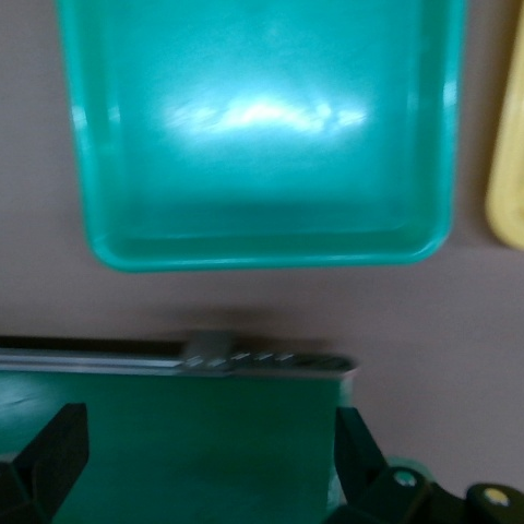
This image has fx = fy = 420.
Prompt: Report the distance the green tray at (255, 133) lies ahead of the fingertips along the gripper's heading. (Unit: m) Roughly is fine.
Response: 0.15

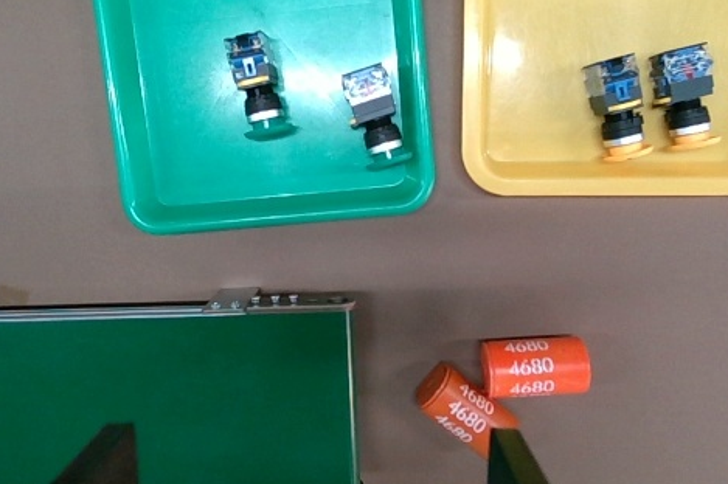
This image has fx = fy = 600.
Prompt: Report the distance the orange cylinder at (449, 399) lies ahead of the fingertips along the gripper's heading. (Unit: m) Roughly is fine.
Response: 0.31

